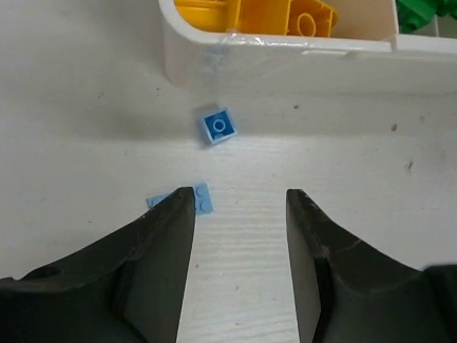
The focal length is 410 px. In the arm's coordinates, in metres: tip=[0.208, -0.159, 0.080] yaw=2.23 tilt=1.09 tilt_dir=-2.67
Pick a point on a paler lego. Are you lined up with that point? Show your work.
Paler lego: pixel (204, 198)
Spot straight below the gripper: (205, 205)
Error right in the picture ≈ -0.001 m
Error up in the picture ≈ 0.004 m
Picture right, in the arm's axes = (cos(yaw), sin(yaw)) = (cos(2.23), sin(2.23)) = (-0.612, 0.790)
Picture up, in the arm's axes = (-sin(yaw), cos(yaw)) = (-0.790, -0.612)
Move = error right * picture right + error up * picture up = -0.001 * (-0.612, 0.790) + 0.004 * (-0.790, -0.612) = (-0.003, -0.003) m
Goal = tip + move = (0.208, -0.159) + (-0.003, -0.003) = (0.205, -0.162) m
Distance to move = sqrt((-0.003)^2 + (-0.003)^2) = 0.004 m
Lined up (within 0.02 m)? 0.004 < 0.02, so yes
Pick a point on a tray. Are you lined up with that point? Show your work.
Tray: pixel (271, 68)
Spot straight below the gripper: (205, 205)
Error right in the picture ≈ 0.014 m
Error up in the picture ≈ 0.054 m
Picture right, in the arm's axes = (cos(yaw), sin(yaw)) = (cos(2.23), sin(2.23)) = (-0.612, 0.790)
Picture up, in the arm's axes = (-sin(yaw), cos(yaw)) = (-0.790, -0.612)
Move = error right * picture right + error up * picture up = 0.014 * (-0.612, 0.790) + 0.054 * (-0.790, -0.612) = (-0.051, -0.022) m
Goal = tip + move = (0.208, -0.159) + (-0.051, -0.022) = (0.157, -0.181) m
Distance to move = sqrt((-0.051)^2 + (-0.022)^2) = 0.056 m
Lined up (within 0.02 m)? 0.056 >= 0.02, so no
